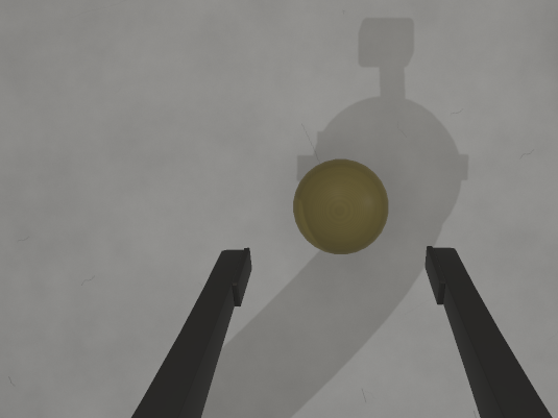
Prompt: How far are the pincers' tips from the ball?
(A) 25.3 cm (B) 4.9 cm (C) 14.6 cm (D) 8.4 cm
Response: (C)

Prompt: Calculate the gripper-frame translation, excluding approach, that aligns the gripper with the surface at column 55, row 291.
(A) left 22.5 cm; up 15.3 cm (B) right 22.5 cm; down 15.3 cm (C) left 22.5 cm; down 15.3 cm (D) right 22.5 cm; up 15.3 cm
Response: (C)

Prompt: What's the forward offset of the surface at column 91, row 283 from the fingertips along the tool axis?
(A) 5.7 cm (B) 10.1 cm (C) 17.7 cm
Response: (C)

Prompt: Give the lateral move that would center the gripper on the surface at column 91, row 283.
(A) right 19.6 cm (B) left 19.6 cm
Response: (B)

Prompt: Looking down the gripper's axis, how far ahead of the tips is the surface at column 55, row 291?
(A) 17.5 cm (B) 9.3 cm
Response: (A)

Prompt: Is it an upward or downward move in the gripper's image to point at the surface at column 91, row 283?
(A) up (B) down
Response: (B)

